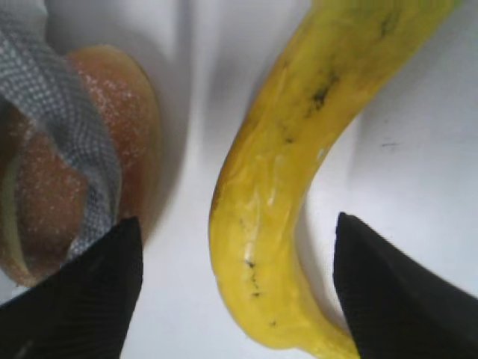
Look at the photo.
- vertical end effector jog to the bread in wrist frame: Up: 0.4 inches.
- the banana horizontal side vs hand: Right.
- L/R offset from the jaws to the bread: Left: 2.7 inches.
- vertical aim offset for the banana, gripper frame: Up: 2.4 inches.
